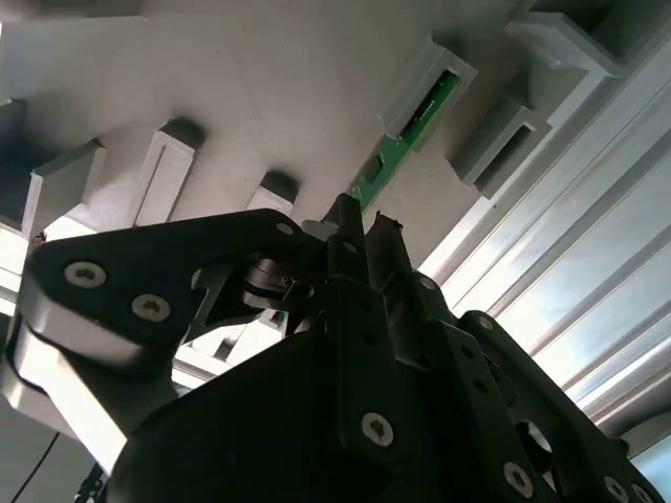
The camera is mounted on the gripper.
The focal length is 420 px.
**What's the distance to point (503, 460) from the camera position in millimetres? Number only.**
68

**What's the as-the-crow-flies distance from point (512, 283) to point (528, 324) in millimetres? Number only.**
32

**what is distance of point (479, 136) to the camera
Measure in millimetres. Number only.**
168

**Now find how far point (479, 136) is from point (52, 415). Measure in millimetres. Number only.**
163

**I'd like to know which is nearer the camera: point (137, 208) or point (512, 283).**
point (137, 208)

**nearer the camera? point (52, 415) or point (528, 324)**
point (52, 415)

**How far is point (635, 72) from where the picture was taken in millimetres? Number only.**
167

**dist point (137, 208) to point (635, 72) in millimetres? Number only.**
221

